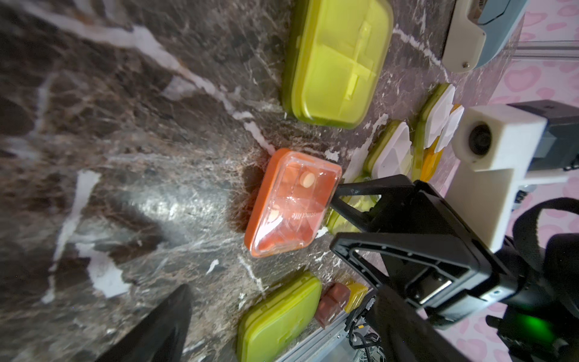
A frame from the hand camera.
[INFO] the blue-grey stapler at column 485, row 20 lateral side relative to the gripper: right
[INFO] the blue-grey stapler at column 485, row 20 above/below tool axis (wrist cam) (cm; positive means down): -13.1
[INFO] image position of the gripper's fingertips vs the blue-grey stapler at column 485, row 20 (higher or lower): lower
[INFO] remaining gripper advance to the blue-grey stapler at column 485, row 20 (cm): 19.0
